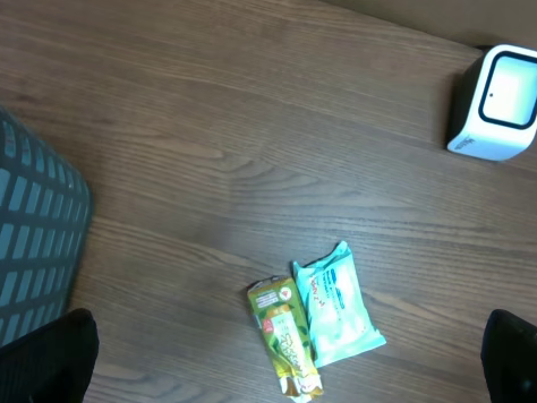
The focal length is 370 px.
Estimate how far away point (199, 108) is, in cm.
48.4
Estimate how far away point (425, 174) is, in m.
0.496
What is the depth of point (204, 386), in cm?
43.3
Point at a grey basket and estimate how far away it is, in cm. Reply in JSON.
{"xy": [6, 205], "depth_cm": 25.4}
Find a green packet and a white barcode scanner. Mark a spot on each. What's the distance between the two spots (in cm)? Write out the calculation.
Green packet: pixel (273, 294), depth: about 41.5 cm
White barcode scanner: pixel (500, 96), depth: about 44.1 cm
Offset across the image: about 35.8 cm
Depth offset = 44.1 - 41.5 = 2.6 cm
Distance = sqrt(offset across the image^2 + depth offset^2) = sqrt(35.8^2 + 2.6^2) = 35.9 cm
